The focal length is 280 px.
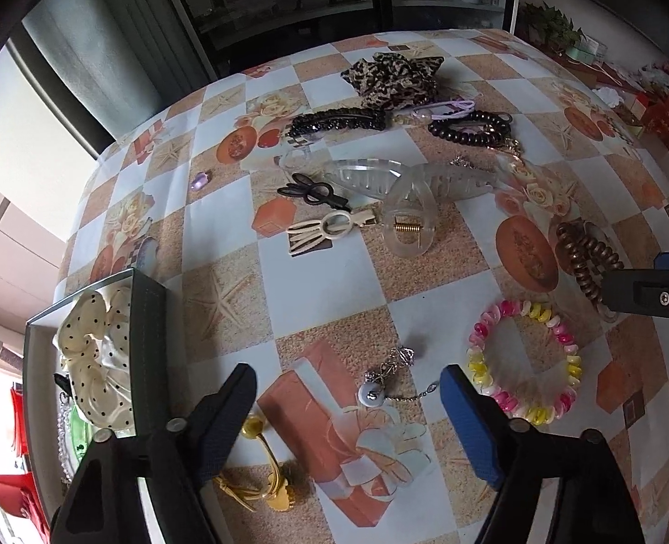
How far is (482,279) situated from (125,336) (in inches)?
8.45

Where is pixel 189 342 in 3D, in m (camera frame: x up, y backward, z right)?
(-0.043, -0.159, -0.092)

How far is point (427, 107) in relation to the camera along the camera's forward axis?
0.642 ft

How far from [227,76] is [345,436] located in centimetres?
88.4

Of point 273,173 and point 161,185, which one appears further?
point 161,185

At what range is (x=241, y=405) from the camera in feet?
0.291

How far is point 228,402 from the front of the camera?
8.0 cm

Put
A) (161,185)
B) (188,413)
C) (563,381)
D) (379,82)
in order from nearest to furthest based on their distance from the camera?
(563,381)
(188,413)
(379,82)
(161,185)

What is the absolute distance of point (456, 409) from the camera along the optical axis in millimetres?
84

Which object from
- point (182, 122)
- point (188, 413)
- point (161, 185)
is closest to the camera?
point (188, 413)

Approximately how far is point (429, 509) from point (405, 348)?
0.287 ft

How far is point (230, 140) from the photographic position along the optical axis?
9.29 inches

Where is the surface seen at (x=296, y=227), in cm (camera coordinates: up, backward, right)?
(2.8, -17.6, -2.4)

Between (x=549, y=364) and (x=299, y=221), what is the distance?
0.564ft

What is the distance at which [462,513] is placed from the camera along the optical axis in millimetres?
93

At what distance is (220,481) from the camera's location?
0.113 m

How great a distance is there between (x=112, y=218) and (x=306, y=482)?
302mm

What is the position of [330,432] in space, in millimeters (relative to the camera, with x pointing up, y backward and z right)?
(-79, -124, -3)

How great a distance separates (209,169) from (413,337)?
21.4 cm

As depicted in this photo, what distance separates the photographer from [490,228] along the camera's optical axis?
0.154 metres

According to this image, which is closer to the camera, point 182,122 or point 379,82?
point 379,82

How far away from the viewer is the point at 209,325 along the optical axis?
16.0cm

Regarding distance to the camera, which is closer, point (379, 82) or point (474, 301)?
point (474, 301)
